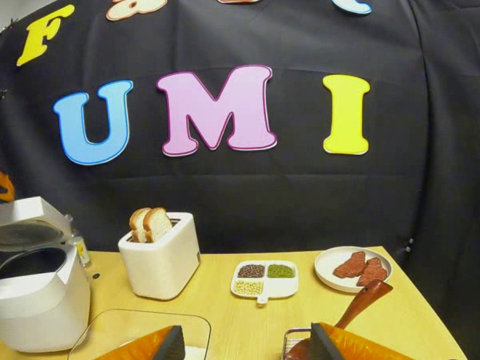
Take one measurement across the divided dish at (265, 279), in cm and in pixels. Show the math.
Real span ≈ 16.1 cm
Opposite edges: (231, 282), (298, 282)
Apparent span = 298 - 231 = 67 px
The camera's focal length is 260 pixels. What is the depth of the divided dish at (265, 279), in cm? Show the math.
Distance from the camera = focal length · real span / apparent span = 260 · 16.1 / 67 = 62.5 cm
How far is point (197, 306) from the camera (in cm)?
52.8
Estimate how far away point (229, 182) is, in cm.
80.0
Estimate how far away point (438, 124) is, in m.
0.703
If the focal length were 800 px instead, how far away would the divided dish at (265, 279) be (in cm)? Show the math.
Distance from the camera = focal length · real span / apparent span = 800 · 16.1 / 67 = 192.2 cm
